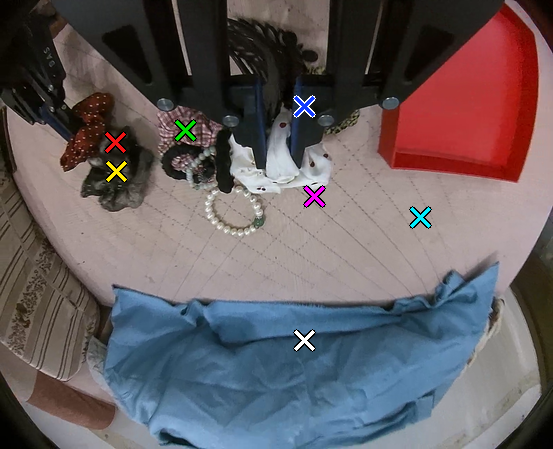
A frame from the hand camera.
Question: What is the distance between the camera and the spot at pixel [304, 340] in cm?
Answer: 35.8 cm

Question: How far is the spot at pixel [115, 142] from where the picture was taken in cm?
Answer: 15.2 cm

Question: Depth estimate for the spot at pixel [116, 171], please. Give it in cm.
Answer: 16.0 cm

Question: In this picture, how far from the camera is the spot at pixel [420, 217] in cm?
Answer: 23.1 cm

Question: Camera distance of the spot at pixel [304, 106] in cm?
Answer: 7.1 cm

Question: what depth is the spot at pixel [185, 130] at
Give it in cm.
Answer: 15.2 cm

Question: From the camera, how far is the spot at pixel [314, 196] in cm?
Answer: 22.2 cm

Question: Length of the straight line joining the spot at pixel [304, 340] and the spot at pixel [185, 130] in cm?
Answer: 39.0 cm

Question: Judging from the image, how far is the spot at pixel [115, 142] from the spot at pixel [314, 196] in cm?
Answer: 21.5 cm

